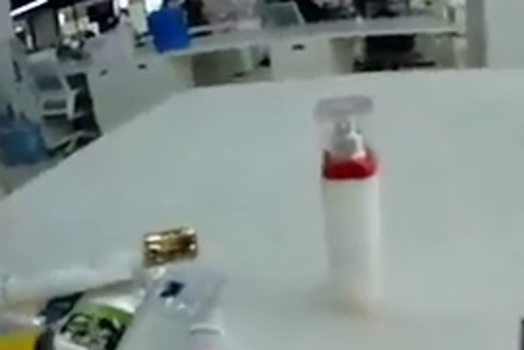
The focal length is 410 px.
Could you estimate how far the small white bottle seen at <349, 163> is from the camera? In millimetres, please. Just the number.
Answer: 270
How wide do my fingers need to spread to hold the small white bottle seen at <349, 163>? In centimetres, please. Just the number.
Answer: 4.0
